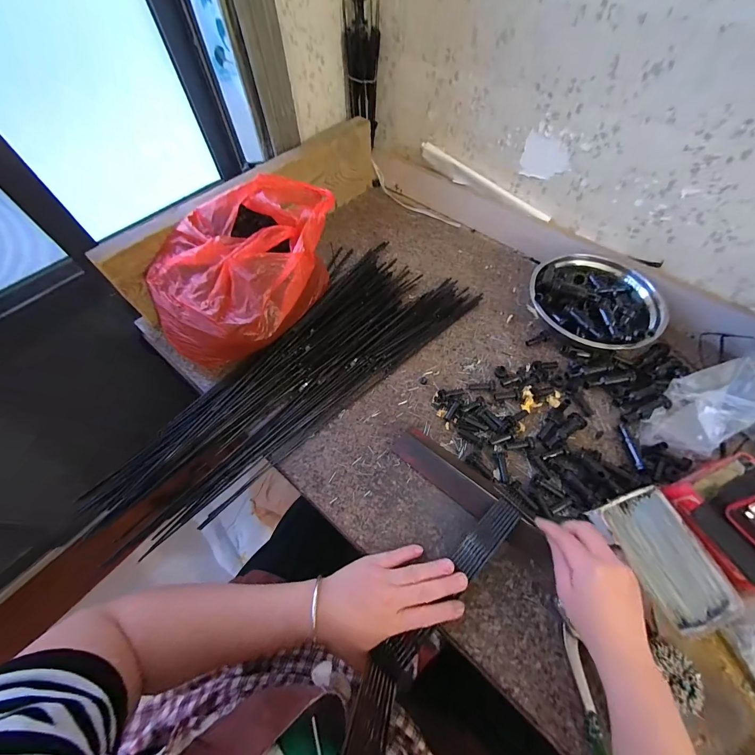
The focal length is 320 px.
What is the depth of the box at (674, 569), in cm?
35.1
